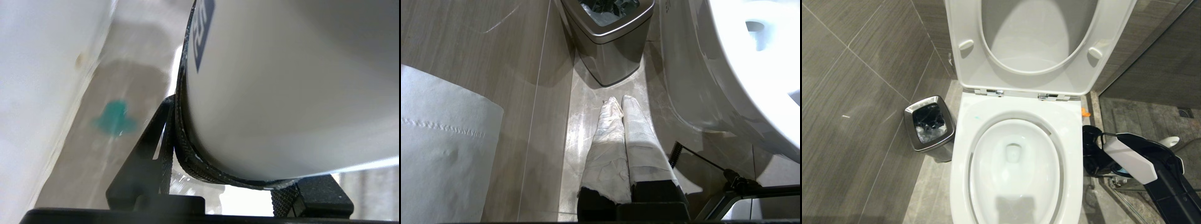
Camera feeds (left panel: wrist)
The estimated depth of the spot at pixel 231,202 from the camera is 27 centimeters.
